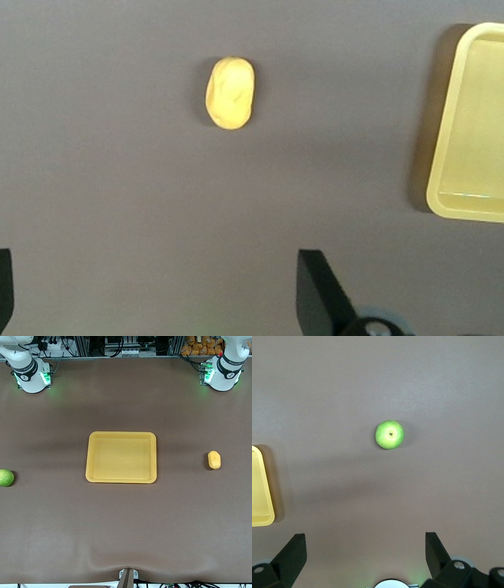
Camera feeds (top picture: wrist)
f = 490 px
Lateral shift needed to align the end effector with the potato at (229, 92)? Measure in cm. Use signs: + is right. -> 6.1
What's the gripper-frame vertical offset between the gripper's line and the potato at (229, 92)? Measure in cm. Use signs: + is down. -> -3.4
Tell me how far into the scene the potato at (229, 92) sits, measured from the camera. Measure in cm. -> 56.3
